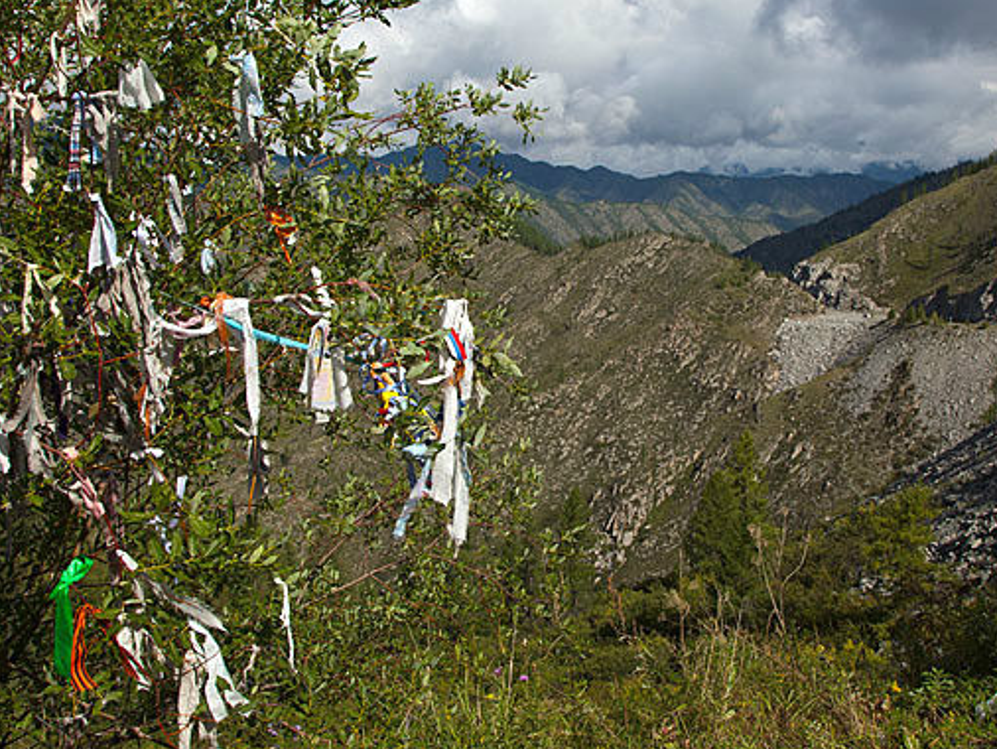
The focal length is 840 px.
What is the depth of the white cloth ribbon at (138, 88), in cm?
375.6
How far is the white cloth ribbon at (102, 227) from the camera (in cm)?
357.8
